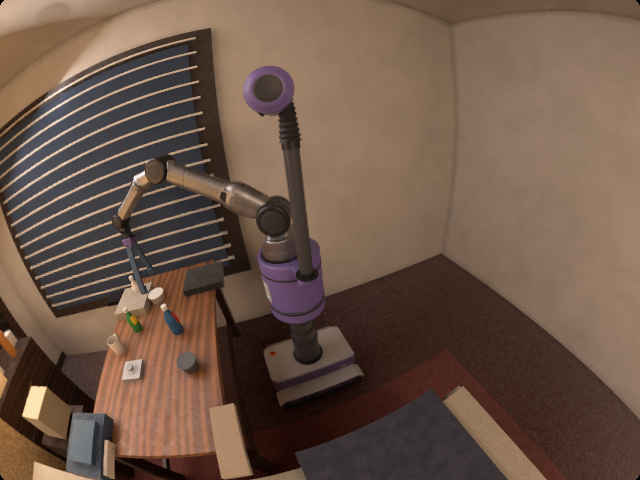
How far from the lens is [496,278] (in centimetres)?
198.8

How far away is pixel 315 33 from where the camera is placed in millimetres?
1240

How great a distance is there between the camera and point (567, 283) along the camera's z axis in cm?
120.0

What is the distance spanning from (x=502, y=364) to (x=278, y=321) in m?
1.963

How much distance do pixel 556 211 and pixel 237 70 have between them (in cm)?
257.2

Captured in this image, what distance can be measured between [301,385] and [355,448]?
862 mm

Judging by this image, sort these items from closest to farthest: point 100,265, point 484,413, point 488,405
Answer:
point 484,413 < point 488,405 < point 100,265

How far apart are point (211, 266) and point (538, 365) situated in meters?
2.646

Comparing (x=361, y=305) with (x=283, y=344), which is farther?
(x=361, y=305)

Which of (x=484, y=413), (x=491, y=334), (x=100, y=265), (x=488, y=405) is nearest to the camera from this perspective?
(x=484, y=413)

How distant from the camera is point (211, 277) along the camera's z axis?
1.348 meters

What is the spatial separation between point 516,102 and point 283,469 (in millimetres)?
3112

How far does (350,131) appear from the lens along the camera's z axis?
66.00 inches

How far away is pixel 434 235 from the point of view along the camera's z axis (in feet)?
8.375

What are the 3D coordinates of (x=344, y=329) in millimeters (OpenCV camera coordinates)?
(206, 754, 1914)

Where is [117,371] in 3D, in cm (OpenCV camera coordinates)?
(-99.1, 64.3, 74.4)

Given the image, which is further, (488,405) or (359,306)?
(359,306)

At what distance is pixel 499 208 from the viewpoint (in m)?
1.810

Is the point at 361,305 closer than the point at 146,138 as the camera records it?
No

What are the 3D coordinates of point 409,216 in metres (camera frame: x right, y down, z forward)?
(0.893, -0.235, 2.269)

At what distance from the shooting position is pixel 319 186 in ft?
5.856

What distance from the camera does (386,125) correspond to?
1.756 metres

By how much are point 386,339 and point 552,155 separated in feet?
6.677
